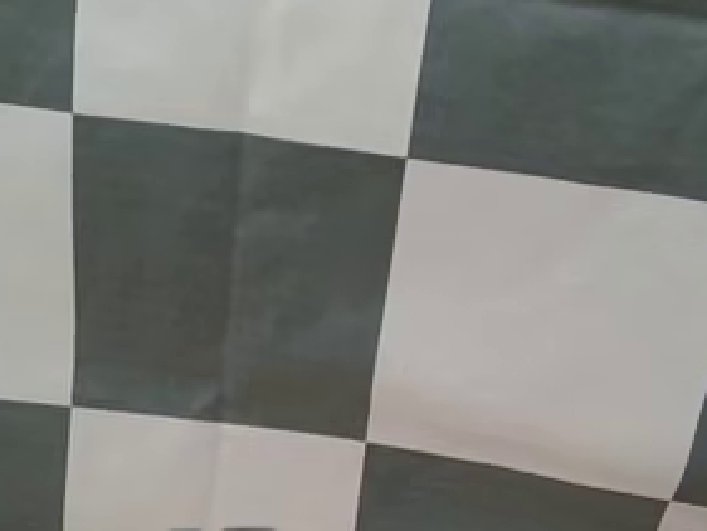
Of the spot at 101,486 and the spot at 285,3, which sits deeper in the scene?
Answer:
The spot at 101,486 sits farther back.
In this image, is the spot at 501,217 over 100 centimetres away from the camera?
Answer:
No.
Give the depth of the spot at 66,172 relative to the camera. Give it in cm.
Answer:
Looks like 46.0 centimetres.
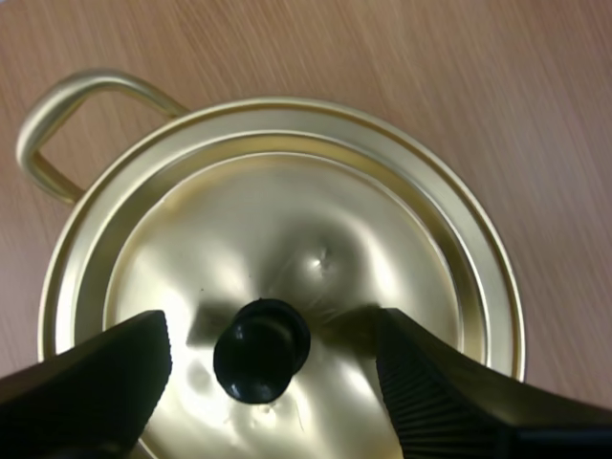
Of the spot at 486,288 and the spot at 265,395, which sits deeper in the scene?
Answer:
The spot at 486,288 sits farther back.
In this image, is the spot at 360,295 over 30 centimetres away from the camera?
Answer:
No.
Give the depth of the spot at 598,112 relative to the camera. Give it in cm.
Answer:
Looks like 18.8 centimetres.
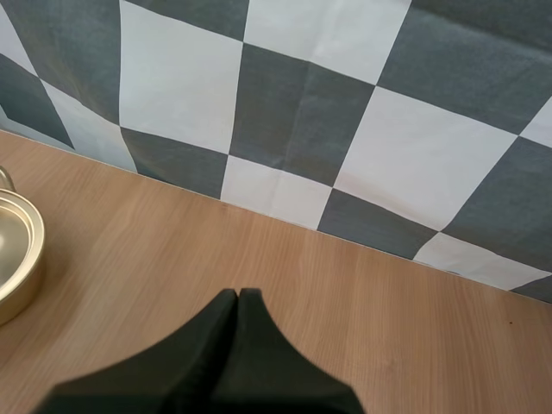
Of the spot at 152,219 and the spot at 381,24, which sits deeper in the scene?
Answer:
The spot at 152,219 sits farther back.
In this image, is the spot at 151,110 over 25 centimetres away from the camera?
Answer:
Yes.
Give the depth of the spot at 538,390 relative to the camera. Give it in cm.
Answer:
Looks like 42.7 centimetres.
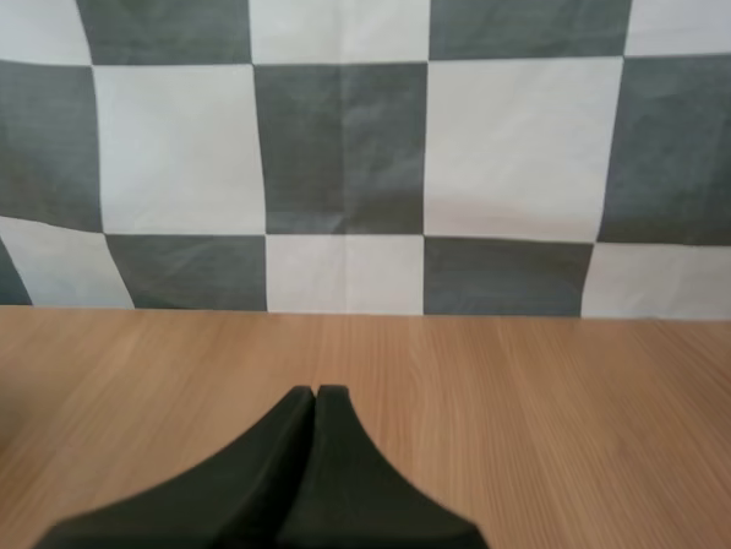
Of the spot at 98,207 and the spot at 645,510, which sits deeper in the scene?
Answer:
The spot at 98,207 sits farther back.
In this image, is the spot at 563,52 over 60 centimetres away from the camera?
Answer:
No.
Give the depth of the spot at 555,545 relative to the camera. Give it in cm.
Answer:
Looks like 25.8 centimetres.
